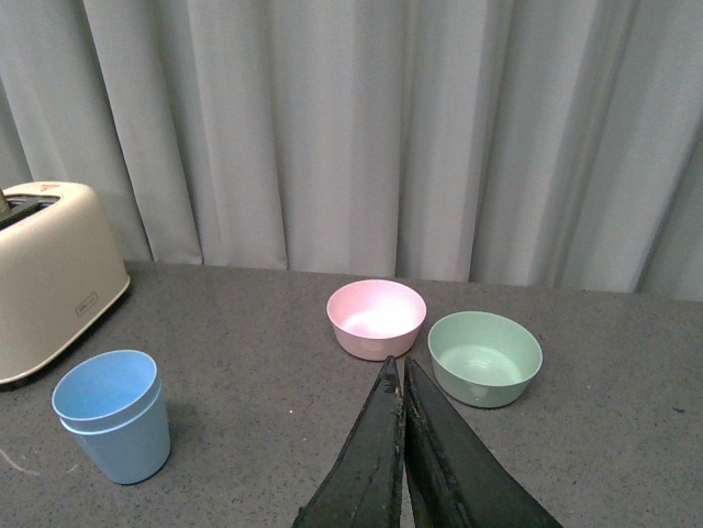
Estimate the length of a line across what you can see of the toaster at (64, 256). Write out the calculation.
Real size ≈ 21.2 cm
Endpoints: (64, 183), (64, 350)
Apparent size = 350 − 183 = 167 px
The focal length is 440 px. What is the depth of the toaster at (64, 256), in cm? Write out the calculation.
Distance = focal length × real size ÷ apparent size = 440 × 21.2 ÷ 167 = 55.9 cm
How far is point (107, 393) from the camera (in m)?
0.373
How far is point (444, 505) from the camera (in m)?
0.065
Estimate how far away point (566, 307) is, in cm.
61.2
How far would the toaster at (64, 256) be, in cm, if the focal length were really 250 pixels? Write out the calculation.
Distance = focal length × real size ÷ apparent size = 250 × 21.2 ÷ 167 = 31.7 cm
